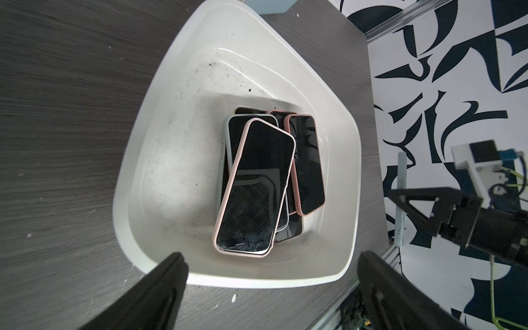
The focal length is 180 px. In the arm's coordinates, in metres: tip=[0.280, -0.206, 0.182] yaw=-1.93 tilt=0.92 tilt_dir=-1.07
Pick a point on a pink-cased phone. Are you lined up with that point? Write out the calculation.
Pink-cased phone: at (252, 120)
Where the gripper would land, going straight down: (178, 226)
Error right in the picture ≈ 0.056 m
Error up in the picture ≈ 0.115 m
Picture right, in the arm's axes = (cos(yaw), sin(yaw)) = (cos(-1.93), sin(-1.93)) = (-0.352, -0.936)
Picture up, in the arm's axes = (-sin(yaw), cos(yaw)) = (0.936, -0.352)
Move = error right × picture right + error up × picture up = 0.056 × (-0.352, -0.936) + 0.115 × (0.936, -0.352) = (0.088, -0.093) m
Goal = tip + move = (0.280, -0.206) + (0.088, -0.093) = (0.368, -0.299) m
Distance to move = √(0.088² + (-0.093)²) = 0.128 m
Lined up (within 0.02 m)? 0.128 ≥ 0.02, so no
